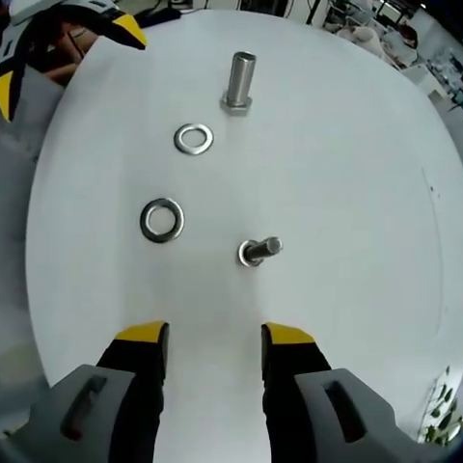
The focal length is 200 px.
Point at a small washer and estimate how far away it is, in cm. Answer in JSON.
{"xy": [167, 203], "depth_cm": 16.2}
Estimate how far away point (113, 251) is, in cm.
15.6
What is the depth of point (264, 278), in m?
0.154
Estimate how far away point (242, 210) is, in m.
0.163
